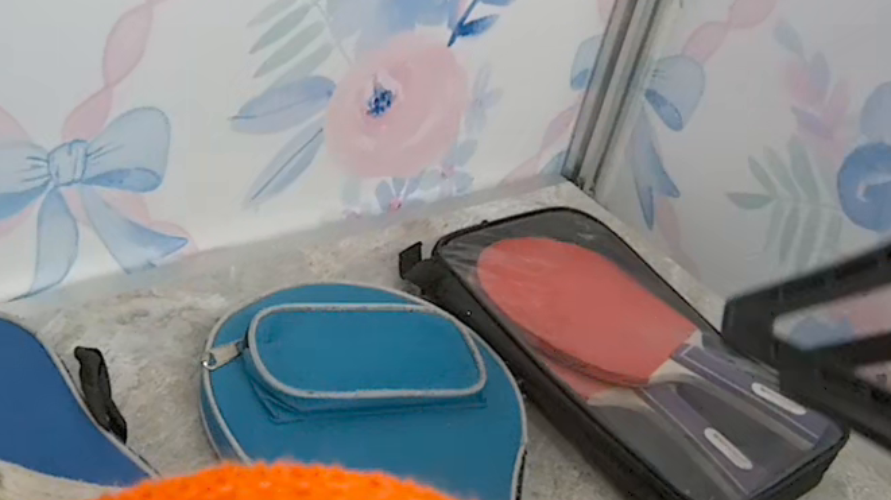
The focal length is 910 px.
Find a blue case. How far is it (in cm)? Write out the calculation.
Position in the image: (345, 376)
Opposite edges: (204, 356), (522, 411)
Span in the image = √((522 − 204)² + (411 − 356)²) = 323 px
Real span ≈ 19.1 cm
Depth = focal length × real span / span in the image = 910 × 19.1 / 323 = 53.8 cm
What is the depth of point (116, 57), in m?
0.568
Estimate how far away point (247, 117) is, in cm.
64.8
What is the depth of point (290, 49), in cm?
63.7
